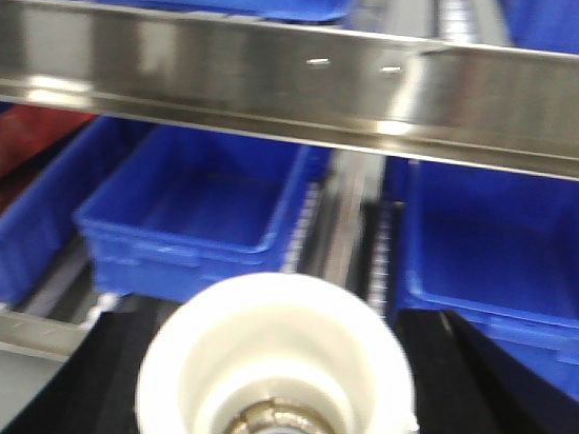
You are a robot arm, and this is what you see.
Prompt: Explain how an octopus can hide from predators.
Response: An octopus can change its skin colour and texture to blend in with its surroundings.

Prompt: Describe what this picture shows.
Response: A rounded white object is in the foreground at the bottom, in front of a metal rack with blue bins beneath a wide metal beam.

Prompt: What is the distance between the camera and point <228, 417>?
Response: 11.0 centimeters

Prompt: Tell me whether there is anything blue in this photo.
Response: Yes, there is.

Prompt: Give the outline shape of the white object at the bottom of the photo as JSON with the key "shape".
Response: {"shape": "round"}

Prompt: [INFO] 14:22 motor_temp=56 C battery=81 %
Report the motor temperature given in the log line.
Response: 56 C

